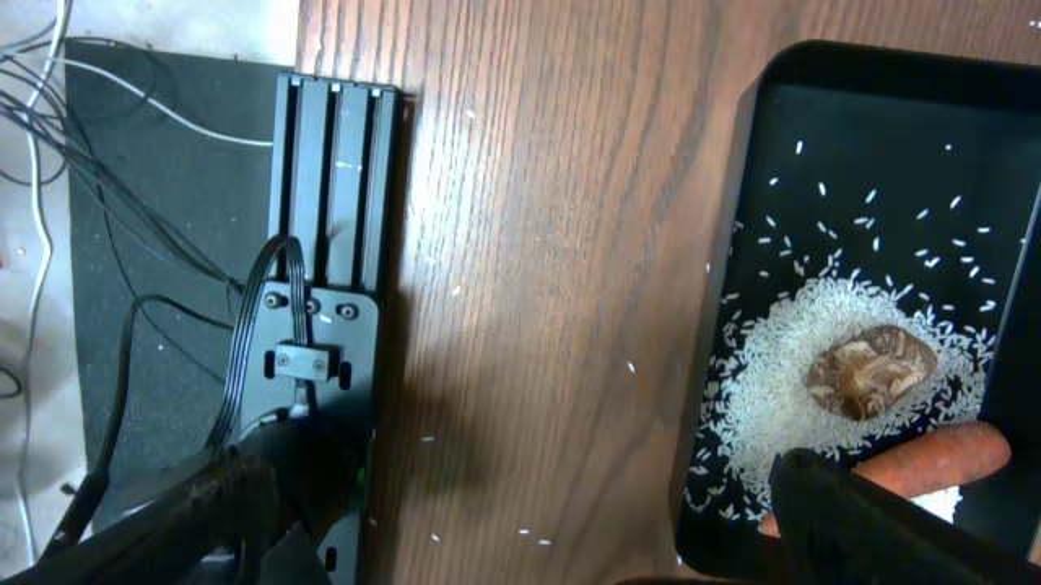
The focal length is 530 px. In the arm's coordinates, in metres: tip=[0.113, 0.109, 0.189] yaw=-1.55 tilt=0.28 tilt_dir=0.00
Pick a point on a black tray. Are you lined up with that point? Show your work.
Black tray: pixel (916, 124)
Spot straight below the gripper: (520, 291)
Gap right in the image: about 0.203 m
Gap up in the image: about 0.092 m
Image right, in the arm's axes = (cos(yaw), sin(yaw)) = (cos(-1.55), sin(-1.55)) = (0.021, -1.000)
Image up, in the arm's axes = (-sin(yaw), cos(yaw)) = (1.000, 0.021)
Move = gap right * image right + gap up * image up = 0.203 * (0.021, -1.000) + 0.092 * (1.000, 0.021) = (0.096, -0.201) m
Goal = tip + move = (0.113, 0.109) + (0.096, -0.201) = (0.209, -0.092) m
Distance to move = sqrt(0.096^2 + (-0.201)^2) = 0.223 m
Lined up (within 0.02 m)? 0.223 >= 0.02, so no
